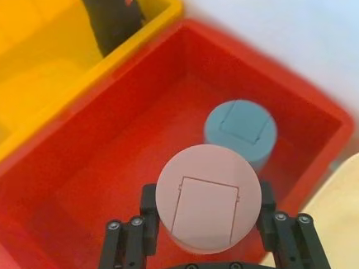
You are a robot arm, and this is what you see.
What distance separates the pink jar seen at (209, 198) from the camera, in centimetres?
From where the picture was taken, the pink jar seen at (209, 198) is about 14.8 cm away.

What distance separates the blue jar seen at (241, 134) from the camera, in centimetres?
From where the picture was taken, the blue jar seen at (241, 134) is about 22.1 cm away.

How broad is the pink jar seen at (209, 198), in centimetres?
To grasp the pink jar seen at (209, 198), the gripper must open about 4.8 cm.

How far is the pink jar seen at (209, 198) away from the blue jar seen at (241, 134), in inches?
The estimated distance from the blue jar seen at (241, 134) to the pink jar seen at (209, 198) is 3.2 in.

